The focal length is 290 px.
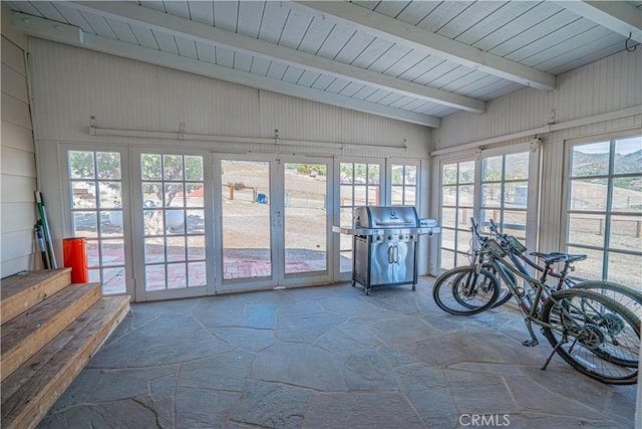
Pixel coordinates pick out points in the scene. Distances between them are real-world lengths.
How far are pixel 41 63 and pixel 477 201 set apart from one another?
5381mm

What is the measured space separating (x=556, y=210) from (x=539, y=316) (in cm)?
121

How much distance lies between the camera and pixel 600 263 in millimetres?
2752

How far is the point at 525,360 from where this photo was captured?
2.41 m

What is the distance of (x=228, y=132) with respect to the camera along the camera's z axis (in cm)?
386

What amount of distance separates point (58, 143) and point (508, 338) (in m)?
5.10

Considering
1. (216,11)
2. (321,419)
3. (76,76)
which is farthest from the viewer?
(76,76)

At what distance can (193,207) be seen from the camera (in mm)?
3789

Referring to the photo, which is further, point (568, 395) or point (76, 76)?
point (76, 76)

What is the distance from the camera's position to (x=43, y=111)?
319cm

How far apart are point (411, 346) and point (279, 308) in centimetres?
155

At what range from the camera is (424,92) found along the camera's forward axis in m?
3.50

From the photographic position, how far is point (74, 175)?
11.1 feet

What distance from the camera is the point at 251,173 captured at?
4.03 metres

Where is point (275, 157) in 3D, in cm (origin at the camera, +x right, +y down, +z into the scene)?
(-64, -80, 411)

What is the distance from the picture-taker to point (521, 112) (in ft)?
11.1

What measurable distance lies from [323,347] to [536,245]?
2609mm

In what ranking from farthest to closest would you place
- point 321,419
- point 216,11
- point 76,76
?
1. point 76,76
2. point 216,11
3. point 321,419

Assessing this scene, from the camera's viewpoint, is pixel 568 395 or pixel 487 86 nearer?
pixel 568 395

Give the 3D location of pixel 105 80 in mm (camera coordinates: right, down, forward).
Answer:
(-2459, -1525, 3365)

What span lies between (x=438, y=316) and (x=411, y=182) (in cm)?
229

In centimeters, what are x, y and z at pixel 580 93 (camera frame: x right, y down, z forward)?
(249, -115, 282)

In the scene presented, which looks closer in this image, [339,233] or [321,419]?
[321,419]
